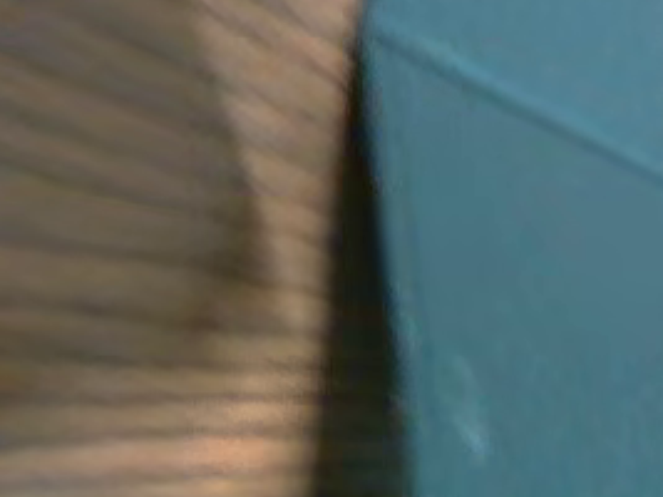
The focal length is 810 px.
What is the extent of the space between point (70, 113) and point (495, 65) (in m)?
0.079

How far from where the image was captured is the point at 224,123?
10.6 centimetres

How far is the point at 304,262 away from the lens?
0.403ft

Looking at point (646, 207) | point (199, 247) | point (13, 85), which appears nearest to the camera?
point (13, 85)

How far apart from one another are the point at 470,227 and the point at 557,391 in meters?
0.040

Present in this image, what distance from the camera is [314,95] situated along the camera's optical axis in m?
0.116

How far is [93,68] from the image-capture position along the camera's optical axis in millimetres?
91

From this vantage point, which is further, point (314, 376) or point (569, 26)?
point (569, 26)

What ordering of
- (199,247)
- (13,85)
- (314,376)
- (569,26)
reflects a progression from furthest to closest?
(569,26) → (314,376) → (199,247) → (13,85)

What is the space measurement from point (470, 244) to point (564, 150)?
0.039 m

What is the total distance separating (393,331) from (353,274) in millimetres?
18

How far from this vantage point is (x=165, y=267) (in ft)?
0.342

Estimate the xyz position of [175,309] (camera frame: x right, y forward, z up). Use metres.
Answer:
(-0.021, 0.107, -0.008)

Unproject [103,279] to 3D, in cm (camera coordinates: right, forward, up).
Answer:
(-2.7, 9.8, -0.4)

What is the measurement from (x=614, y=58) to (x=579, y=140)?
20 millimetres

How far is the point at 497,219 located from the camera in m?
0.146

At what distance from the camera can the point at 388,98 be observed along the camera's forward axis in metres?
0.124

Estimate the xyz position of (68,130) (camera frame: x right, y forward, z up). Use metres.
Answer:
(-0.029, 0.090, 0.013)

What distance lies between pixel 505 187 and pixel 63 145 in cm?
8.4

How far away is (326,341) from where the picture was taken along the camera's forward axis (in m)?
0.132

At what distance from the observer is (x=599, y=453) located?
16.2 centimetres

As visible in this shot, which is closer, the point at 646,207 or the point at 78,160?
the point at 78,160
